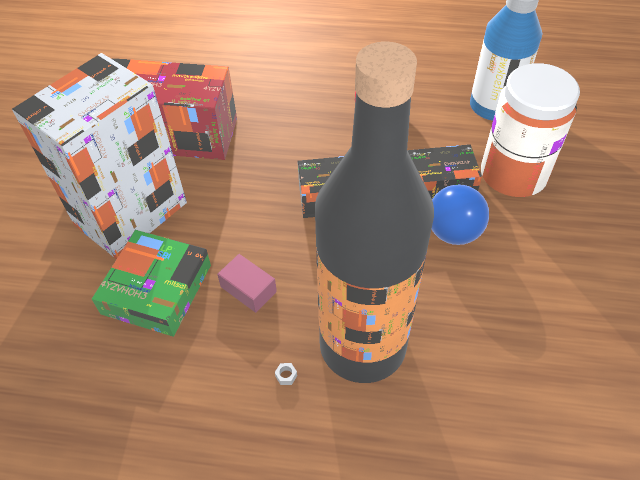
Question: Which of these two is further from the camera: the nut at (284, 368), the bottle at (373, 226)?
Answer: Comparing how far the nut at (284, 368) and the bottle at (373, 226) are from the camera, the farther is the nut.

Question: I want to know how far the block at (247, 282) is from the camera.
Answer: In this image, the depth of the block at (247, 282) is roughly 567 millimetres.

Question: the camera and the jar at (529, 129) more than 300 millimetres apart?
Answer: Yep.

Question: is the camera less than 230 millimetres away from the point at (223, 342)
Answer: Nope.

Question: Please determine how far apart the bottle at (373, 226) and the point at (527, 47) are.
Answer: As the crow flies, the bottle at (373, 226) to the point at (527, 47) is 368 millimetres.

Question: Tell me by how much the point at (178, 86) is farther from the camera than the point at (381, 248).
Answer: Along the optical axis, the point at (178, 86) is offset behind the point at (381, 248) by 266 millimetres.

Question: Along the viewing direction, how far away is the point at (527, 47)?
Answer: Relative to the camera, the point at (527, 47) sits at a depth of 639 millimetres.

